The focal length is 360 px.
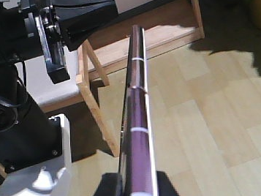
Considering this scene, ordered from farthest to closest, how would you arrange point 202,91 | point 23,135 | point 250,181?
point 202,91
point 250,181
point 23,135

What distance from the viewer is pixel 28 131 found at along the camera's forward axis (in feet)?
1.577

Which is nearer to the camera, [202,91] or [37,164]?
[37,164]

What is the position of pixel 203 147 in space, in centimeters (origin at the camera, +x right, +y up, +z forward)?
(28.5, -19.5, 140.1)

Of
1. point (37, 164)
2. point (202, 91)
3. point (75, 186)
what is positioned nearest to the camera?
point (37, 164)

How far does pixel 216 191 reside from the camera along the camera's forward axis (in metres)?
1.260

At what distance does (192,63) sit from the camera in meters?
1.752

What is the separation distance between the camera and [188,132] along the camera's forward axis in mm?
1476

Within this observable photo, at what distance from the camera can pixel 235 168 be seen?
4.268 feet

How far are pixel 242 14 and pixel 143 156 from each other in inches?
74.93

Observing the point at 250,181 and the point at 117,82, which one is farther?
the point at 117,82

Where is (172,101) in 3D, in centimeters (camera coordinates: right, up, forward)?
(19.2, -1.5, 162.5)

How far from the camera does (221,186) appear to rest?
4.150 feet

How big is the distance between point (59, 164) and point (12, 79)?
6.12 inches

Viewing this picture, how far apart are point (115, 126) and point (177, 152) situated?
32.4cm

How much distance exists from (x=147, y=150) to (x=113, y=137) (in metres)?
1.351

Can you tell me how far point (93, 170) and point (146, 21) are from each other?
2.995 ft

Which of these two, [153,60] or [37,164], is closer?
[37,164]

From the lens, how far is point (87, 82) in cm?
129.3

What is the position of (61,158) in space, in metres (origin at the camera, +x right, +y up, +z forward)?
(-0.102, -0.090, 0.537)

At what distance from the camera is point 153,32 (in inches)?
74.74

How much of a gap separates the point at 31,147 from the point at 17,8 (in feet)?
0.635

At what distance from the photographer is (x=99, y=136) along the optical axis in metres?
1.586
